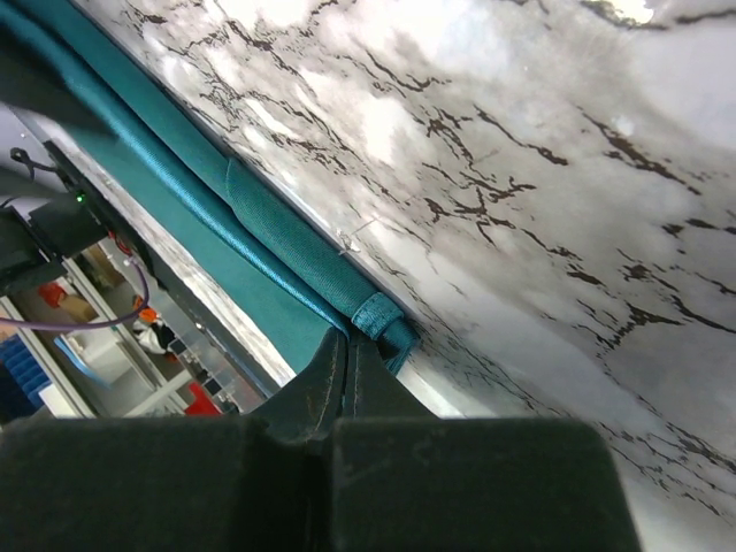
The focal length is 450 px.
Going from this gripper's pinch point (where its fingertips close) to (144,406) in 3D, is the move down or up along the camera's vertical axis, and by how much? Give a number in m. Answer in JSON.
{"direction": "down", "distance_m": 0.570}

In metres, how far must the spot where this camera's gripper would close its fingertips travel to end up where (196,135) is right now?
0.086

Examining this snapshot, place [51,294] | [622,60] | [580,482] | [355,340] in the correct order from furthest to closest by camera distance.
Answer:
[51,294], [355,340], [622,60], [580,482]

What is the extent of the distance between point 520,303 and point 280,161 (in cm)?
7.8

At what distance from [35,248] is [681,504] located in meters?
0.570

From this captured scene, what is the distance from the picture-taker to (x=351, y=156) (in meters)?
0.102

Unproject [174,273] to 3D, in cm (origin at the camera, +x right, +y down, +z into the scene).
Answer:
(-19.2, -0.5, 43.9)

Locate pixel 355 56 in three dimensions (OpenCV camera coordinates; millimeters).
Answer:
(-3, -40, 82)

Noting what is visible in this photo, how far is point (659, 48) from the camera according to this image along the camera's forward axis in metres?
0.048

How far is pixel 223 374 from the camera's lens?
701 millimetres

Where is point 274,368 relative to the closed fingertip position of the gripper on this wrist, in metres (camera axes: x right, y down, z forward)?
(-0.070, 0.051, 0.204)

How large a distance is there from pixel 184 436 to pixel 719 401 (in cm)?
7.9

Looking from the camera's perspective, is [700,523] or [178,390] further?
[178,390]

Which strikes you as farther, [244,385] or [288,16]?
[244,385]

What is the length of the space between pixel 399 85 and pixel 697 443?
82 mm

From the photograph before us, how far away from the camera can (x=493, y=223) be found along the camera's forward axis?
0.083 meters

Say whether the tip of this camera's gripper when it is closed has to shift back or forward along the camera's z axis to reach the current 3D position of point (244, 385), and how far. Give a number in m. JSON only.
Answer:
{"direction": "forward", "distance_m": 0.424}

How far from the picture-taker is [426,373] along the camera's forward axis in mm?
146

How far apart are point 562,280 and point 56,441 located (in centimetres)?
7.4

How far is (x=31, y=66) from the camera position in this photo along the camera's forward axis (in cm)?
16.8

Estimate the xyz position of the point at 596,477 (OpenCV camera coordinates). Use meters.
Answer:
(0.016, 0.014, 0.031)

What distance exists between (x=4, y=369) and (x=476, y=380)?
8.919 ft

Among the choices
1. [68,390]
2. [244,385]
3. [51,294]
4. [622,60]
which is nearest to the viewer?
[622,60]

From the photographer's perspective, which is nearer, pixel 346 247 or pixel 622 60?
pixel 622 60

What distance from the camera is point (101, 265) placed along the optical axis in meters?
2.439

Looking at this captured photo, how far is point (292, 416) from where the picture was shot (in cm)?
7.8

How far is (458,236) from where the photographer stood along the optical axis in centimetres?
9.2
